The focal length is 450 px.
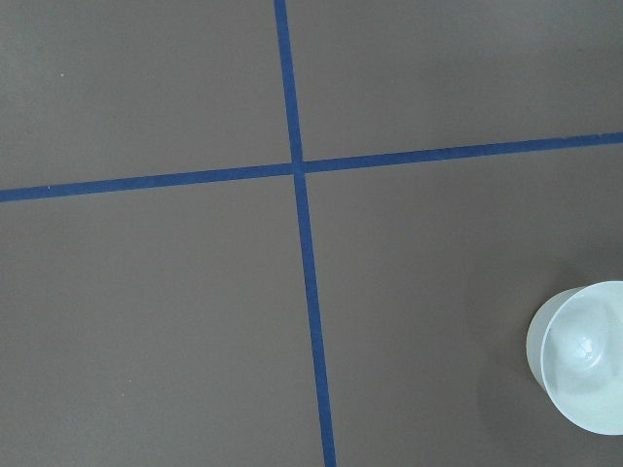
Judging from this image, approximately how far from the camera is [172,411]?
0.365 metres

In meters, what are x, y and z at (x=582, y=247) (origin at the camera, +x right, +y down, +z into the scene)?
(0.231, 0.010, 0.385)

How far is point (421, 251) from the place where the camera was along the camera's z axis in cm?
37.7

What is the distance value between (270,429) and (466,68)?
0.341m

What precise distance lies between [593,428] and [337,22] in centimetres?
38.8

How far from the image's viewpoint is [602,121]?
1.264 ft

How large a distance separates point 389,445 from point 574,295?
0.191 meters

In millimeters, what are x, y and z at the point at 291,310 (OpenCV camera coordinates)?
(-17, 61, 371)

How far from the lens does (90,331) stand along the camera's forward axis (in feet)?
1.187

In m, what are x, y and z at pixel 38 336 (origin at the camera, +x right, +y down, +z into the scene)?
(-0.218, 0.080, 0.360)

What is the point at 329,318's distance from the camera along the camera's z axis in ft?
1.223

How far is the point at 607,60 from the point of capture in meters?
0.385

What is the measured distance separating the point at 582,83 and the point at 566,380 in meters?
0.253

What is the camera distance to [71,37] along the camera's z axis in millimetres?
360

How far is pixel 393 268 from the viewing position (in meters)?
0.376

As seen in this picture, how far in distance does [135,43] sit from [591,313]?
43.7 cm

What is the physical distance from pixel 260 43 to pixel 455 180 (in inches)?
7.72

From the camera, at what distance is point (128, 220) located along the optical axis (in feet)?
1.193
